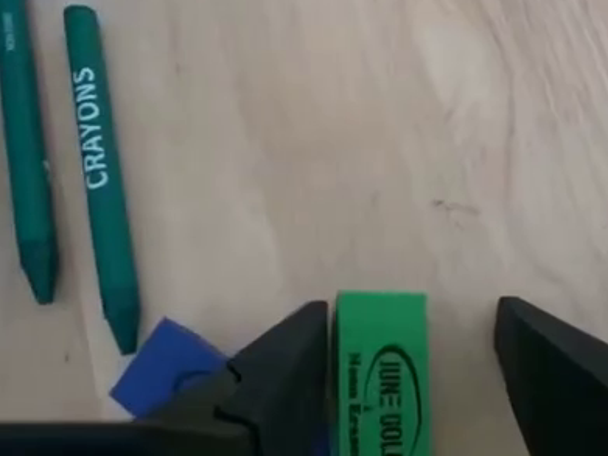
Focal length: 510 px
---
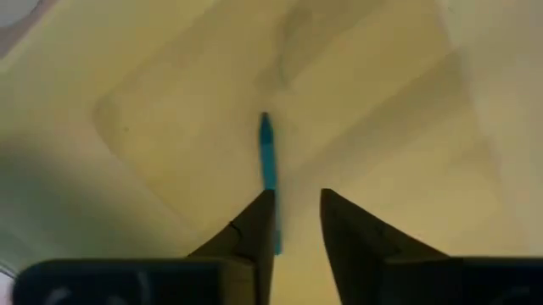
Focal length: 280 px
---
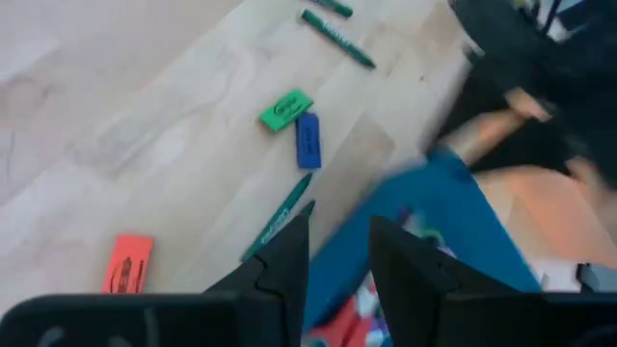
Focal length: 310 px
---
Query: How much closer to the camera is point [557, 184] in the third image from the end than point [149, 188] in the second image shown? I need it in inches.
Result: 1.9 inches
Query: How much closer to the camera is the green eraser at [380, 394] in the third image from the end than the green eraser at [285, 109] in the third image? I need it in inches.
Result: 6.2 inches
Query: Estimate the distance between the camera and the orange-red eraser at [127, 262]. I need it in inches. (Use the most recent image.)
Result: 7.2 inches
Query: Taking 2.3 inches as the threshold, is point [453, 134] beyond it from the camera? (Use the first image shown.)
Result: yes
